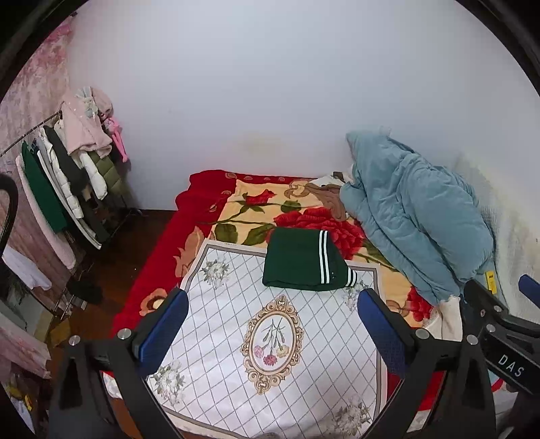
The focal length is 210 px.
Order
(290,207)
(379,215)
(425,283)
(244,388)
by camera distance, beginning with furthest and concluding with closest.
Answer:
1. (290,207)
2. (379,215)
3. (425,283)
4. (244,388)

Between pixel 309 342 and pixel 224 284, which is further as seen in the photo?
pixel 224 284

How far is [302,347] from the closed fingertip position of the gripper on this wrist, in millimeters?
582

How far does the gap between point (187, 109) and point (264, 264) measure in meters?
1.066

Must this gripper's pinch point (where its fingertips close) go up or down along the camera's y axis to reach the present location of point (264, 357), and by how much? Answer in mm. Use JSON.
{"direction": "down", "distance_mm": 378}

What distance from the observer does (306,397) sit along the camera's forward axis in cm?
44.9

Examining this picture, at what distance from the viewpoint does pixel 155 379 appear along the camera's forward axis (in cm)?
48.1

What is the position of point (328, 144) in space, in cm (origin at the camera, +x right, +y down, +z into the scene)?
(35.5, -50.9, 115.4)

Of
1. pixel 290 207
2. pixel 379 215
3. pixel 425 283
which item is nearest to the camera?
pixel 425 283

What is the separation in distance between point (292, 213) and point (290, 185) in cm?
26.9

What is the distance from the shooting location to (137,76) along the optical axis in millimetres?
889

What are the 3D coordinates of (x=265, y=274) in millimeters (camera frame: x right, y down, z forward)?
(-18, 185, 800)

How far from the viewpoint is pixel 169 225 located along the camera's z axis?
103.4 cm

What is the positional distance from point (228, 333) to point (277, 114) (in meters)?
1.132

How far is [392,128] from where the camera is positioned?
0.987 m

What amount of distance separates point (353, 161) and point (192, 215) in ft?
3.357

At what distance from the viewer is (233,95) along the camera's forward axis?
1020mm

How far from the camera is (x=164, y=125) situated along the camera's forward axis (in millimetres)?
1175

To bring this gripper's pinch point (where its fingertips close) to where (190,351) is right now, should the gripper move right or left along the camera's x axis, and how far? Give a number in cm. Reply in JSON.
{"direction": "left", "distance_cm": 27.2}

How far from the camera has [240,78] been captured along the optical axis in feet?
3.090

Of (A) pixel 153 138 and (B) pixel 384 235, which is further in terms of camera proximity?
(A) pixel 153 138

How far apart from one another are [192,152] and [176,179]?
0.985ft

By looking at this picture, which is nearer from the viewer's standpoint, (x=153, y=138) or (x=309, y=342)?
(x=309, y=342)

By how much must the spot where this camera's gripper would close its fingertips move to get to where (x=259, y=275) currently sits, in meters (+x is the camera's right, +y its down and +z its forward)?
(-0.041, 0.159, 0.688)

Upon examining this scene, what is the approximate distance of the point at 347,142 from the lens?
1119mm

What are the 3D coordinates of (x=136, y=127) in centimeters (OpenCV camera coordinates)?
(-100.1, -75.4, 117.9)

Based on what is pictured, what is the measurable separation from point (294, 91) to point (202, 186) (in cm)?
82.2
